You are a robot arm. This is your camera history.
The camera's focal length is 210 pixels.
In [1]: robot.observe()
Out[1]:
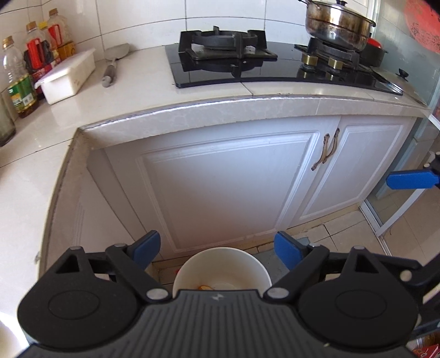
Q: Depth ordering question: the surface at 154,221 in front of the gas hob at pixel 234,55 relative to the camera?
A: nope
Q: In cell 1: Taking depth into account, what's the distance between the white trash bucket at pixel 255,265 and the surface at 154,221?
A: 33.3 centimetres
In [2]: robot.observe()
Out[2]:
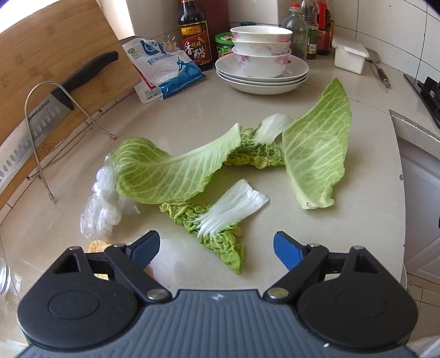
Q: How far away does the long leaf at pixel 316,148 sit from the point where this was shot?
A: 22.7 centimetres
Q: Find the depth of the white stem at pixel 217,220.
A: 17.4 centimetres
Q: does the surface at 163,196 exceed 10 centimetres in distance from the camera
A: yep
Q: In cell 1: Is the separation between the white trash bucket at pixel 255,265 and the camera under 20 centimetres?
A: nope
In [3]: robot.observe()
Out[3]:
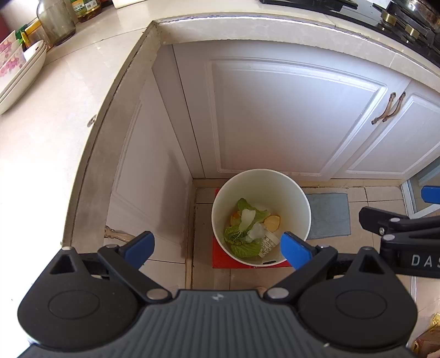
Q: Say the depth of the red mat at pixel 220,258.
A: 82.6 centimetres
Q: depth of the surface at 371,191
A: 96.1 centimetres
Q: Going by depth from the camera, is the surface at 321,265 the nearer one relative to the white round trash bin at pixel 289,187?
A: yep
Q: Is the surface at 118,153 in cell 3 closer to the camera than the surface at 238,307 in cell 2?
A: nope
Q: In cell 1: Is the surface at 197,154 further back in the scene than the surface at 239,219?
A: nope
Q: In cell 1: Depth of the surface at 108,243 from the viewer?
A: 44.6 centimetres
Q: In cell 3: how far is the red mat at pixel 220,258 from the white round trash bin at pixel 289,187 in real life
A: 46.4 centimetres
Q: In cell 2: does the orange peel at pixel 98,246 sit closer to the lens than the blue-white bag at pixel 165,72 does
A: yep
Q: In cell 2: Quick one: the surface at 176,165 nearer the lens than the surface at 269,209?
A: nope
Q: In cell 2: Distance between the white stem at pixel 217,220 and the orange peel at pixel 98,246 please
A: 12.2 centimetres
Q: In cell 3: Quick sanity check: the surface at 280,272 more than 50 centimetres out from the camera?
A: yep
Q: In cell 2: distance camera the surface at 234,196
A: 20.5 centimetres
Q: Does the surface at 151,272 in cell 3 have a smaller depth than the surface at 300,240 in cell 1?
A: yep
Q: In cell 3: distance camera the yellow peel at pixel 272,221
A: 69.7 centimetres
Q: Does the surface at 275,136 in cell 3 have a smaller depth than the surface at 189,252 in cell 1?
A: yep
